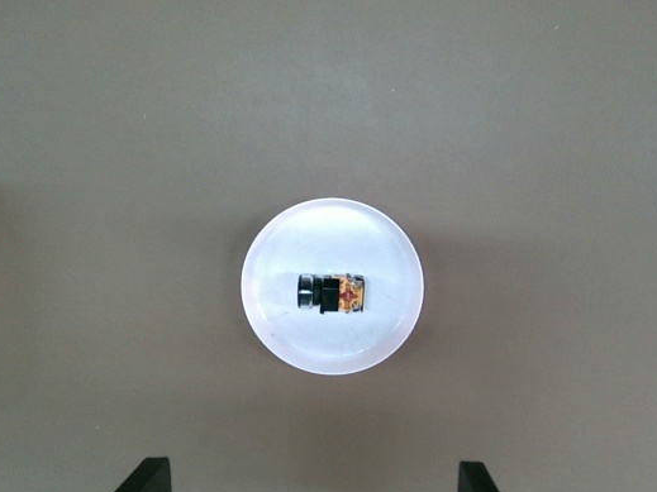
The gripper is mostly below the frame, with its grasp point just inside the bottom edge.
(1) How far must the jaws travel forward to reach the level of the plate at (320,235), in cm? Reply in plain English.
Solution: Close to 34.3 centimeters.
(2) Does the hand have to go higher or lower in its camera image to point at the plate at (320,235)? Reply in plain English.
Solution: Up, in the camera frame.
